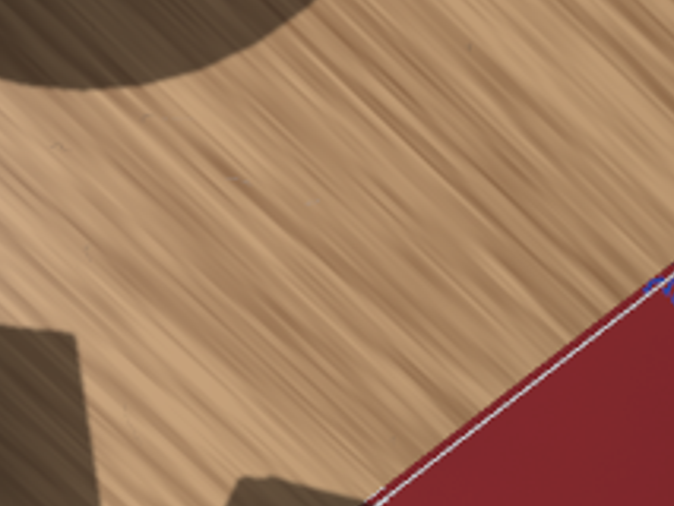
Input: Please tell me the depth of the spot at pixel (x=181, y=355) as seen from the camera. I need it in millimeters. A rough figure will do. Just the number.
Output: 157
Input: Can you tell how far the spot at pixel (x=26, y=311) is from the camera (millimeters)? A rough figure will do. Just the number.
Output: 156
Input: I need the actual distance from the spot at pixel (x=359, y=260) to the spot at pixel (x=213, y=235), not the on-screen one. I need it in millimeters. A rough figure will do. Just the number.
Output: 28
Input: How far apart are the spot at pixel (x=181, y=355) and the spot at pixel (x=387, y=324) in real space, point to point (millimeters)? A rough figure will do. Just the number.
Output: 39
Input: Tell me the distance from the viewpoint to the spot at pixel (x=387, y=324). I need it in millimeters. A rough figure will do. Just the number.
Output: 158
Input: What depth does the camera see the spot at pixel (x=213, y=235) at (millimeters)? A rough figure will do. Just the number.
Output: 158
